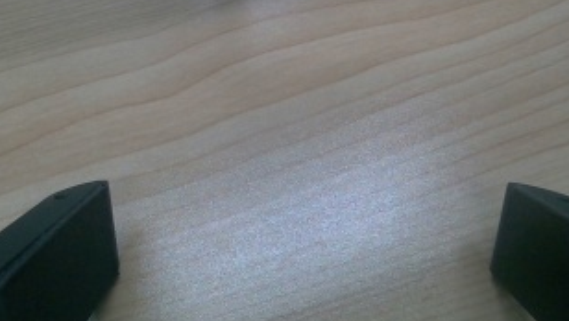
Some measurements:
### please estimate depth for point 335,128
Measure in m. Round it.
The depth is 0.12 m.

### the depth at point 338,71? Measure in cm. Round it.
Maybe 13 cm.

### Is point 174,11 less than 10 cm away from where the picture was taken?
no

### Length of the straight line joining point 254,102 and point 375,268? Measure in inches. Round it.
Looks like 2 in.

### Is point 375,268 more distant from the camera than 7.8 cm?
yes

